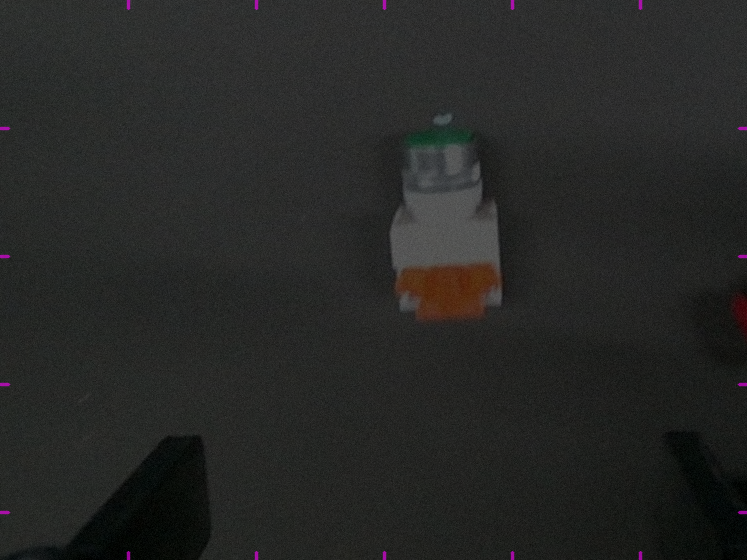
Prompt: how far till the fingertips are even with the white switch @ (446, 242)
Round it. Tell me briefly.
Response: Estimated 4 in.

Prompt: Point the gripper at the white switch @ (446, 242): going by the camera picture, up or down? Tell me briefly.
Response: Up, toward the white switch @ (446, 242).

